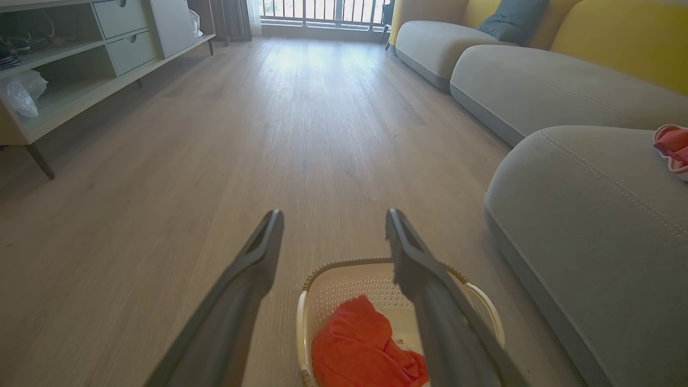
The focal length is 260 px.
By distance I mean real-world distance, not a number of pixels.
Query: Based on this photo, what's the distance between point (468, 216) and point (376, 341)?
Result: 20.3 inches
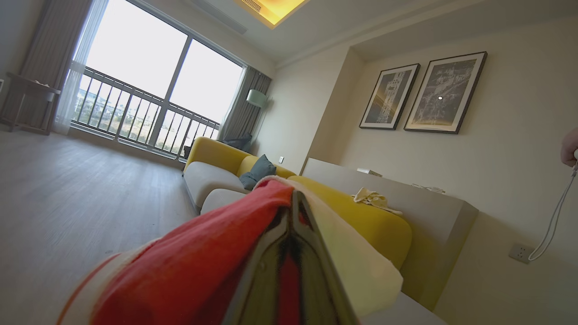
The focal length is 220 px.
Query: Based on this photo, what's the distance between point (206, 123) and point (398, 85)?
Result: 107.7 inches
